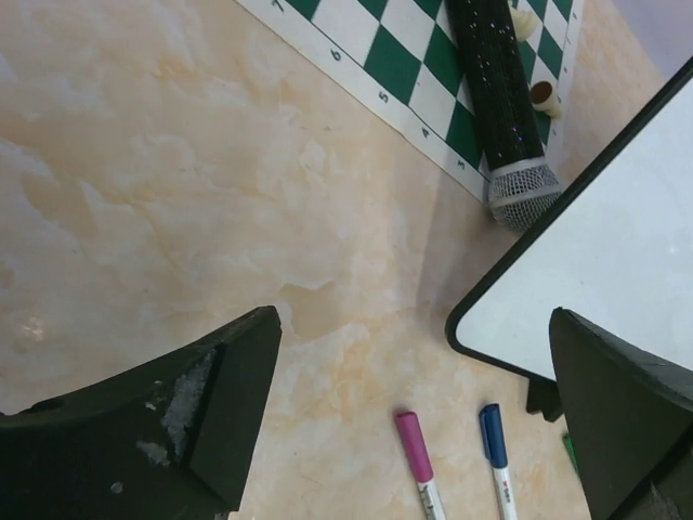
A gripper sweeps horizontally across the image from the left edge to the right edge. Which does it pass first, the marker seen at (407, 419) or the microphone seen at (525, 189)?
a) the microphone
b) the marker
b) the marker
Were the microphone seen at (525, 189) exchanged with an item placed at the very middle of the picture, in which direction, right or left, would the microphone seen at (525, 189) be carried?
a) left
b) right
a) left
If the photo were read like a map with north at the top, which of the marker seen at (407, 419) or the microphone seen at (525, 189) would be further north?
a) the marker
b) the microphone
b) the microphone
